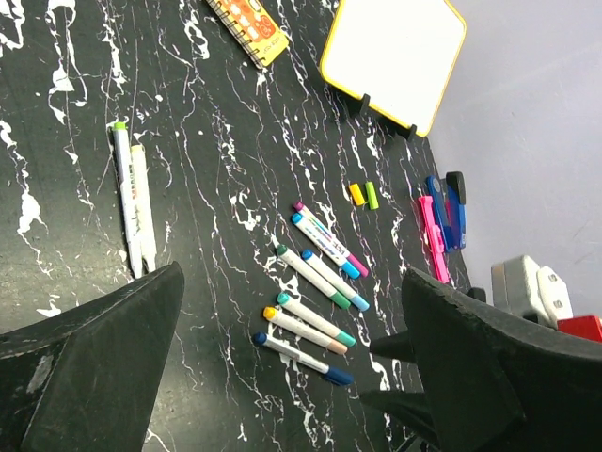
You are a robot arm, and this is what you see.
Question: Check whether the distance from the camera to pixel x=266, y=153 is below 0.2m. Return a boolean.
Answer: False

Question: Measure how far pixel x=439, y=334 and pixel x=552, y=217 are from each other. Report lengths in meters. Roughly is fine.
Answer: 0.71m

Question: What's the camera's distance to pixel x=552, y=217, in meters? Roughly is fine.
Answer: 0.67m

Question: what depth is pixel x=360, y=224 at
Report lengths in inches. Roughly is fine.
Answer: 21in

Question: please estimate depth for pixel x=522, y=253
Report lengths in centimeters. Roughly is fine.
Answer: 71cm

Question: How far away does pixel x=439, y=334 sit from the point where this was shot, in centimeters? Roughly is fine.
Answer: 11cm

